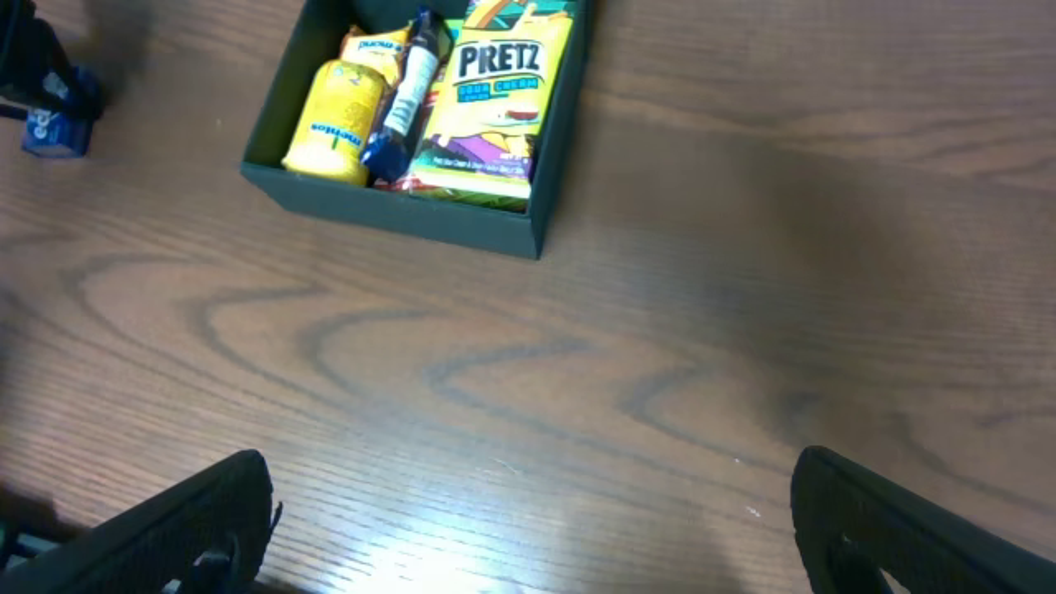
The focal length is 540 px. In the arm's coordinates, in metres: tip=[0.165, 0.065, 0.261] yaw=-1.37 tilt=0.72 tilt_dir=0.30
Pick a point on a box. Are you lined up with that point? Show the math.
Box: at (482, 228)
Spot straight below the gripper: (556, 463)
Offset right in the picture ~ -0.047 m
Offset up in the picture ~ 0.148 m
Picture right, in the arm's axes = (cos(yaw), sin(yaw)) = (cos(-1.37), sin(-1.37)) = (0.199, -0.980)
Picture up, in the arm's axes = (-sin(yaw), cos(yaw)) = (0.980, 0.199)
Move = offset right * picture right + offset up * picture up = -0.047 * (0.199, -0.980) + 0.148 * (0.980, 0.199) = (0.136, 0.076) m
Goal = tip + move = (0.165, 0.065) + (0.136, 0.076) = (0.301, 0.141) m
Distance to move = sqrt(0.136**2 + 0.076**2) = 0.156 m
Lined up (within 0.02 m)? 0.156 >= 0.02, so no
